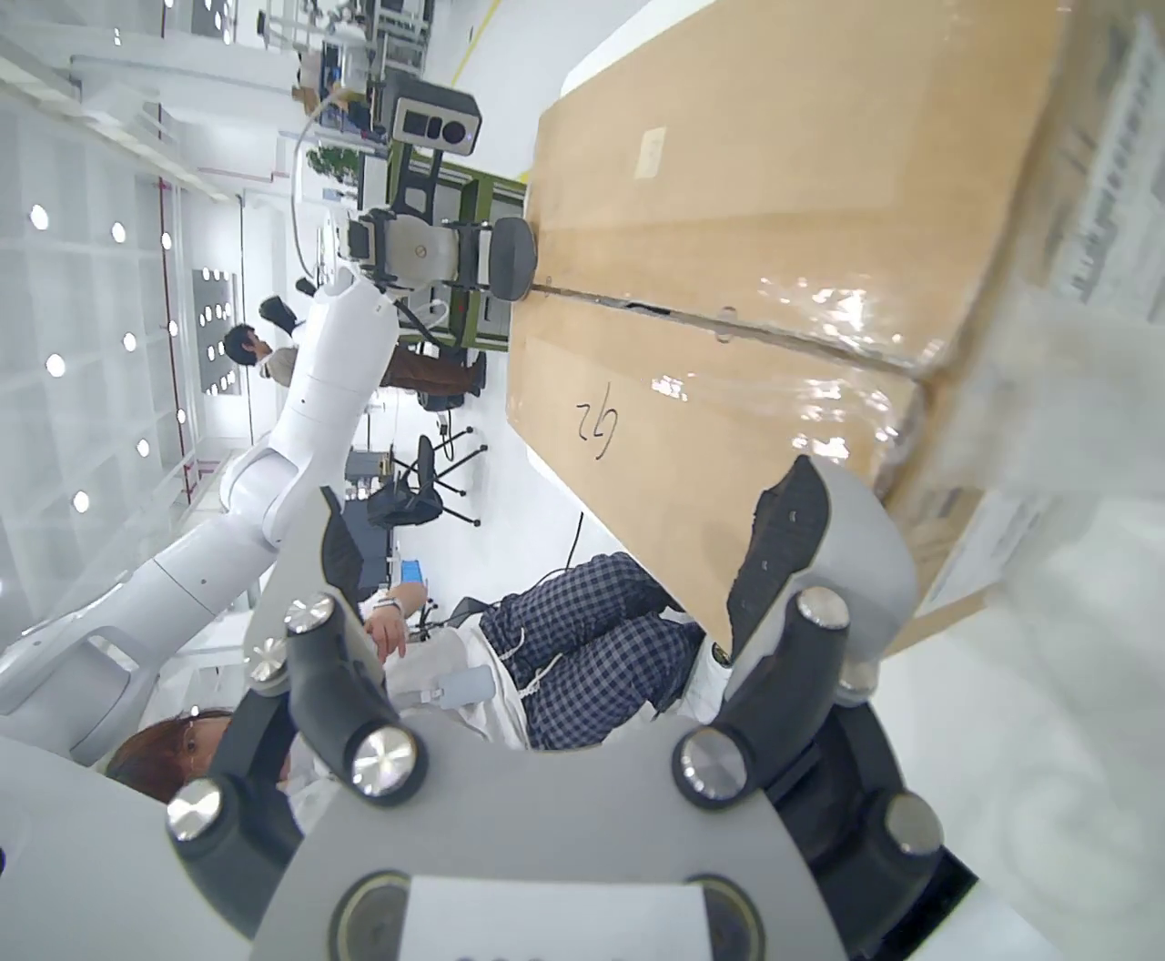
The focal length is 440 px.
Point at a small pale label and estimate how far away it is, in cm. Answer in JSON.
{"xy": [653, 141], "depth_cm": 19.1}
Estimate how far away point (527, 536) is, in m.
2.415
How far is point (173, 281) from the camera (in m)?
5.171
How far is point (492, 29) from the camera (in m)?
2.803
